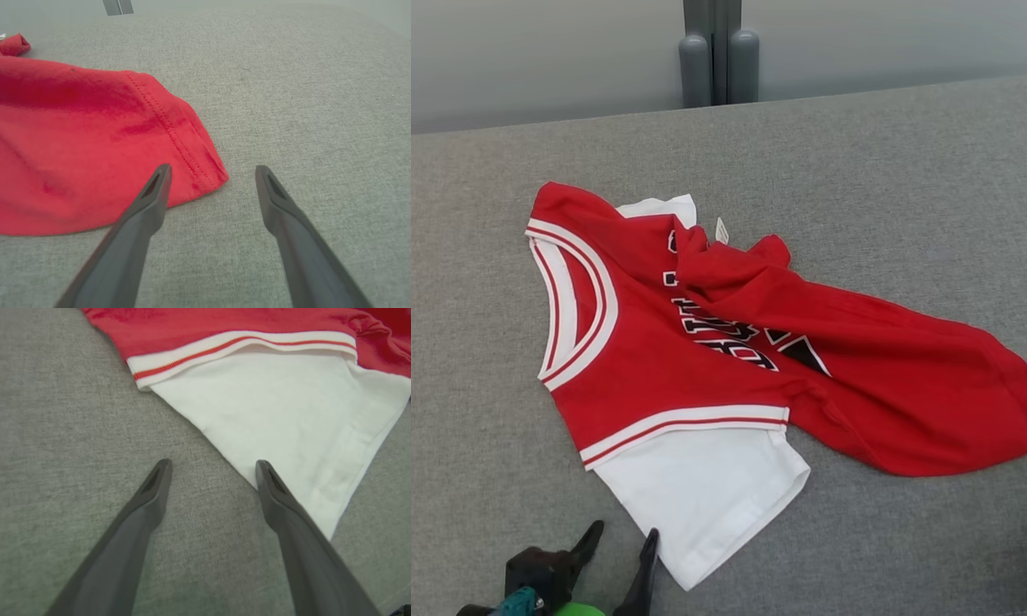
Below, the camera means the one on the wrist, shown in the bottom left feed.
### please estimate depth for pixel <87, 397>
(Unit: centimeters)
Depth: 10.0 centimeters.

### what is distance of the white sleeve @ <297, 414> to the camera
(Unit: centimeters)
About 12.9 centimeters from the camera.

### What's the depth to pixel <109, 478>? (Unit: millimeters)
It's about 89 millimeters away.

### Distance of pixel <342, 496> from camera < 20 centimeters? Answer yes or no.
Yes.

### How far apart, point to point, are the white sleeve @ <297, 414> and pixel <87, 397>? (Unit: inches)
4.7 inches or so.

